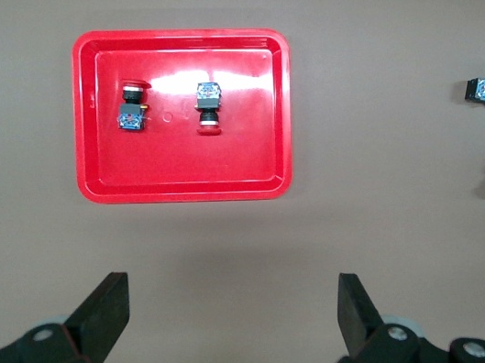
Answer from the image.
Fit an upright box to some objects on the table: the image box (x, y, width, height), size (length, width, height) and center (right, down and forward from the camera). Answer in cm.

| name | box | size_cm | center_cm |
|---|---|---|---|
| red tray | [72, 29, 220, 175] | [32.6, 26.0, 3.1] | [-9.0, -10.1, 55.3] |

